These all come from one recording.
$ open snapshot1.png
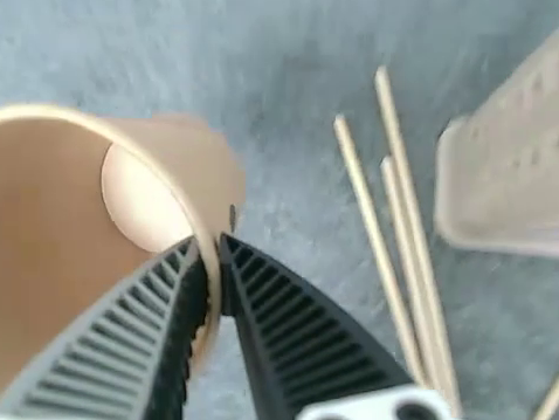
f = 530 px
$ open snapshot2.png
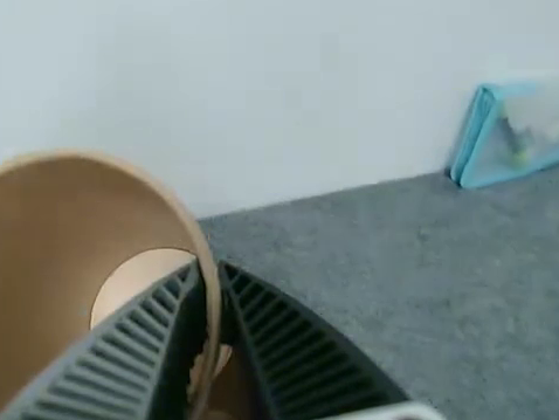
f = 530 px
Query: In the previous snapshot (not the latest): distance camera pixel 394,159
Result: approximately 320mm
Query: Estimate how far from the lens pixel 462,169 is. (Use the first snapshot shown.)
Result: approximately 296mm
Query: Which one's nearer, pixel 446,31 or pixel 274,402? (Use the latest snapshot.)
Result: pixel 274,402
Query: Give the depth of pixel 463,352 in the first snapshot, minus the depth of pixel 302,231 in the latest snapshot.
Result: -216mm
